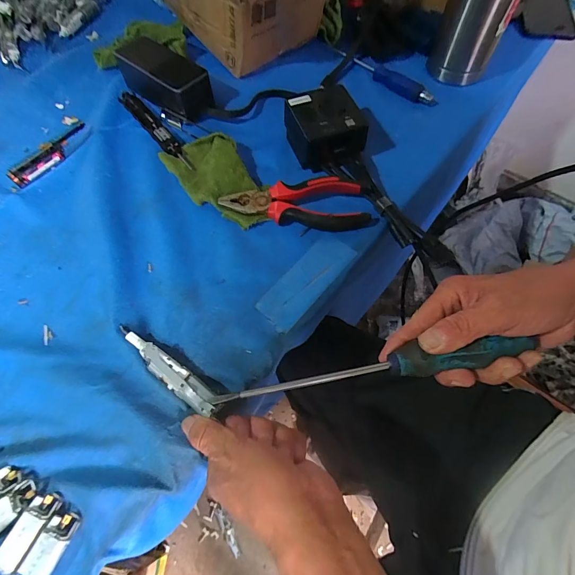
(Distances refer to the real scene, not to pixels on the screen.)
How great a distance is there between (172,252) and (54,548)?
0.249m

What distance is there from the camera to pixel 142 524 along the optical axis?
25.7cm

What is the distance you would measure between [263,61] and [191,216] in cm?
27.2

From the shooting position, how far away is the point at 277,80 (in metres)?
0.471

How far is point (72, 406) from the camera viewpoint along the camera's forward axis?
0.935ft

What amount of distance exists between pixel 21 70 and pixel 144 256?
399 mm

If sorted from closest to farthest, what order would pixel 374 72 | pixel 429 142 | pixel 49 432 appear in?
pixel 49 432 → pixel 429 142 → pixel 374 72

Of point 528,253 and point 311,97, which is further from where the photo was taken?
point 528,253

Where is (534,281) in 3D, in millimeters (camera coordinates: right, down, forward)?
(176, -4, 245)

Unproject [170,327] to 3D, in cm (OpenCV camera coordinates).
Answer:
(-10.8, 3.6, 31.6)

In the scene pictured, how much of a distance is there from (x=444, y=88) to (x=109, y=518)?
59.4 centimetres

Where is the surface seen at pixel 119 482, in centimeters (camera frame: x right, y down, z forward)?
(-12.6, 14.6, 25.7)

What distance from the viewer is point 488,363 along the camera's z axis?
256 mm

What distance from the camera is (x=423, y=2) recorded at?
19.74 inches

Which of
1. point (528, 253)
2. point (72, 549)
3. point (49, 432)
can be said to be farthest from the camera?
point (528, 253)

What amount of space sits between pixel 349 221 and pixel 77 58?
19.41 inches

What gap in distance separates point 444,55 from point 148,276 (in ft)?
1.559

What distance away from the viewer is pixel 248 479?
0.218 meters

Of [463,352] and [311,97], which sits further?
[311,97]

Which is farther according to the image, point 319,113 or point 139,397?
point 319,113

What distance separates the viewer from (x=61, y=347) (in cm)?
30.9

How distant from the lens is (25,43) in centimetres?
52.6

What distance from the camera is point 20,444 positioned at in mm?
273
